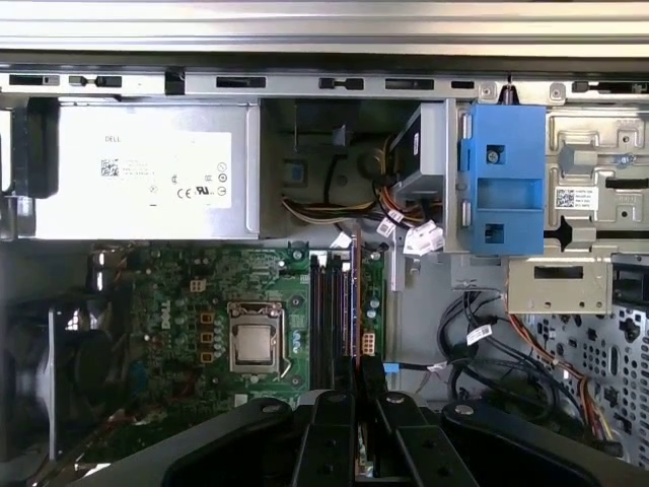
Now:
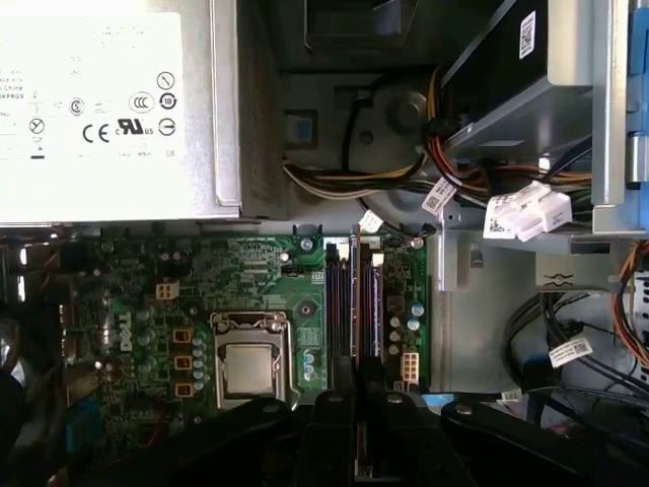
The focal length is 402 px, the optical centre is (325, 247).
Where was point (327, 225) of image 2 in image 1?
[312, 242]
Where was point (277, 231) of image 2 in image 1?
[276, 245]
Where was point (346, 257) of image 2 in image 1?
[324, 264]
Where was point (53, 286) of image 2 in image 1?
[121, 280]
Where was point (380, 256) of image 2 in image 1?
[348, 264]
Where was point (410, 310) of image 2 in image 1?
[369, 304]
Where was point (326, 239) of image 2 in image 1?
[311, 252]
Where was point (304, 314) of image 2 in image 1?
[294, 304]
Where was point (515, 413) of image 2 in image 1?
[442, 378]
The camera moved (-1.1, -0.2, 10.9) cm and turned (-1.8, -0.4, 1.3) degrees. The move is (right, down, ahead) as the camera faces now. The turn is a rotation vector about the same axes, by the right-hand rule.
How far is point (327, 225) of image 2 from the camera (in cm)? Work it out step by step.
In image 1: (312, 242)
Lens distortion: small
With the camera's turn undone = (312, 242) rotated by (1.8, 0.4, -1.3) degrees = (315, 230)
Shift in x = 315 - 327 = -12 px
Pixels from centre = 315 - 325 = -10 px
Depth = (focal length × move right - pixels from centre × move ahead) / shift = (402 × (-1.1) - (-10) × 10.9) / (-12) = (-442.2 - (-109)) / (-12) = -333.2 / (-12) = 27.8 cm
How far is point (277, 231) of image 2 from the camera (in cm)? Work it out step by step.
In image 1: (276, 245)
Lens distortion: small
With the camera's turn undone = (276, 245) rotated by (1.8, 0.4, -1.3) degrees = (279, 233)
Shift in x = 279 - 277 = 2 px, too small to triangulate
Depth by eye ≈ 27.0 cm
